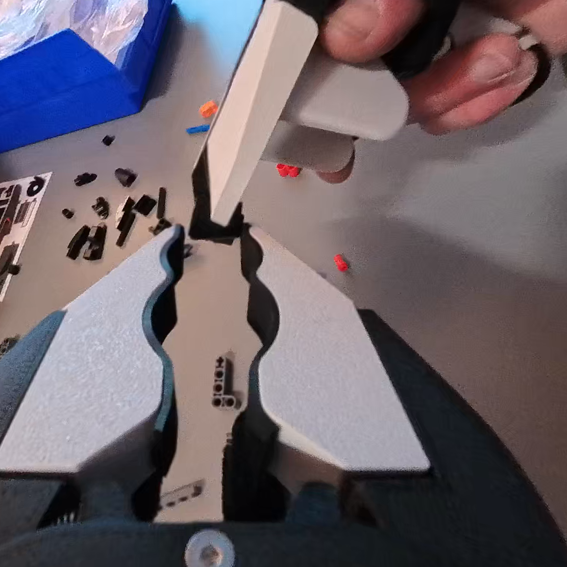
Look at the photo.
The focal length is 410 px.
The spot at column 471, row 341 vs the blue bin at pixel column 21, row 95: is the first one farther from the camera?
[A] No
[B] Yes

A

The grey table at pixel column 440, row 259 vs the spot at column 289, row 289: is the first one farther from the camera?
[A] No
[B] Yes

B

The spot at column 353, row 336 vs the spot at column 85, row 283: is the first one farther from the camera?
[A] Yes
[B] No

B

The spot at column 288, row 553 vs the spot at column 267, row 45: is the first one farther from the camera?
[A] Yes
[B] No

B

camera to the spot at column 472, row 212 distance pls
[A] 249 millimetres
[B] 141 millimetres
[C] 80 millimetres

A

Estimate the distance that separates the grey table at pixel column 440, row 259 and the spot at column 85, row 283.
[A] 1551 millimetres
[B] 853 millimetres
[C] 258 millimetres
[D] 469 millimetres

C

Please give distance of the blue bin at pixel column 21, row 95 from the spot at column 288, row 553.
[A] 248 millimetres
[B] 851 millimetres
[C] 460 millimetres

C

